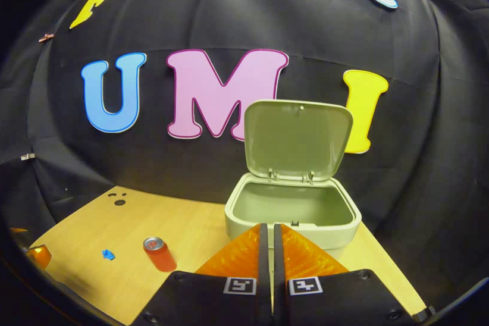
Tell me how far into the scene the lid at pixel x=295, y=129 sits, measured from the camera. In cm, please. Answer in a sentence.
The lid at pixel x=295, y=129 sits 31.4 centimeters from the camera.
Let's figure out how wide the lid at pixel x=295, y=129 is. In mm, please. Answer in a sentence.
The lid at pixel x=295, y=129 is roughly 181 millimeters across.
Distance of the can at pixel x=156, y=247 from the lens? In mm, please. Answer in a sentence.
The can at pixel x=156, y=247 appears at a camera distance of 310 millimeters.
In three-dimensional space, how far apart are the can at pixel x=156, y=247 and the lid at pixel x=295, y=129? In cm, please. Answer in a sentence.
The distance from the can at pixel x=156, y=247 to the lid at pixel x=295, y=129 is 41.1 centimeters.
